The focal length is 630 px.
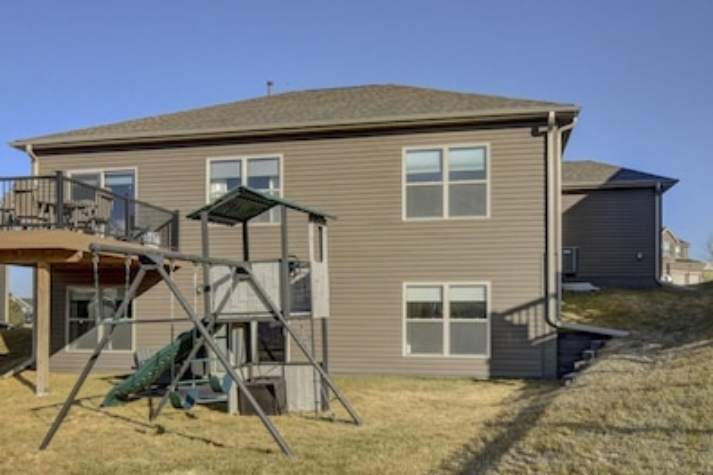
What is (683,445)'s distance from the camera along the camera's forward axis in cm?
545

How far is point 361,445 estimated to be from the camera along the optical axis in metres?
7.28

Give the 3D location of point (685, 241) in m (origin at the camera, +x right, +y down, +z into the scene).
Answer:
(30.24, 0.52, 60.73)

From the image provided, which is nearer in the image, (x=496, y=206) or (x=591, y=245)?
(x=496, y=206)

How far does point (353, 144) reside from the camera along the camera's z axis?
46.2ft

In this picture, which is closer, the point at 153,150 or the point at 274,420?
the point at 274,420

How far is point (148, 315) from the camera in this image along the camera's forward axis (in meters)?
14.8

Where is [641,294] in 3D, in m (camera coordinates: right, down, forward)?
(8.84, 1.80, 20.25)

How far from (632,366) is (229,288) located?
642cm

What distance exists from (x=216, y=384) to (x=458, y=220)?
6342 mm

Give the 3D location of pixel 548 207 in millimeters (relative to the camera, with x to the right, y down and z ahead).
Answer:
(3854, -582, 13154)

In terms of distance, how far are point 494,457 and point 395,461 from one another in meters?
1.01

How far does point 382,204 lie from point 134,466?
8.55 m

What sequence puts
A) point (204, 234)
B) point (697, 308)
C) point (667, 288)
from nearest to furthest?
1. point (204, 234)
2. point (697, 308)
3. point (667, 288)

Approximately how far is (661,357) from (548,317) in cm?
302

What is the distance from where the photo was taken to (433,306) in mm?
13513

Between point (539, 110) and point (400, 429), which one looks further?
point (539, 110)

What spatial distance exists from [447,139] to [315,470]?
9020 millimetres

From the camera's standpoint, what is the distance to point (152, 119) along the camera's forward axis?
15932 millimetres

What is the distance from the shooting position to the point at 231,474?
6.13m

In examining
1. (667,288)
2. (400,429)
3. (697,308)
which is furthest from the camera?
(667,288)

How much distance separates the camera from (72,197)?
13637 millimetres

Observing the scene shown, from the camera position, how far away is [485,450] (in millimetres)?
6544
